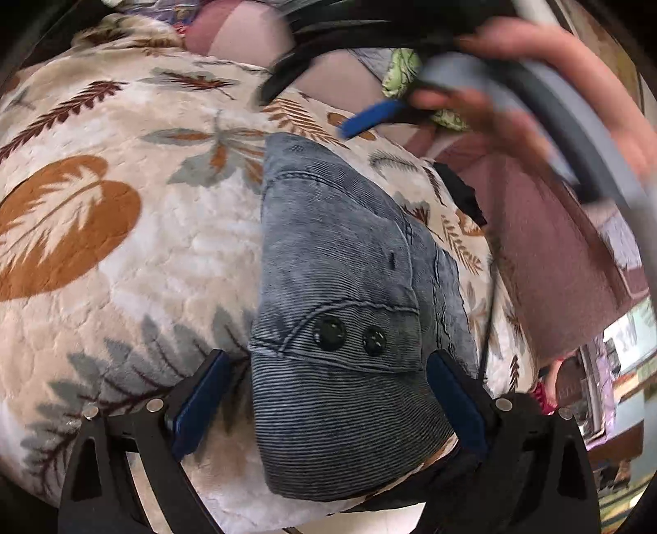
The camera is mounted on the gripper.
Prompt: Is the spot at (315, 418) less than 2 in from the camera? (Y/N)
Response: N

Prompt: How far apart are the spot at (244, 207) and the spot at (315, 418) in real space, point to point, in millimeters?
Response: 147

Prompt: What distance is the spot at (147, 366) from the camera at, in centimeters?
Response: 8.4

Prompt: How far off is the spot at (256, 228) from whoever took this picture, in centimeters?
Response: 16.6

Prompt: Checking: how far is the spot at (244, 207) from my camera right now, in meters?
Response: 0.170

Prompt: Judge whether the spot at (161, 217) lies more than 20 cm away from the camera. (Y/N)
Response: N

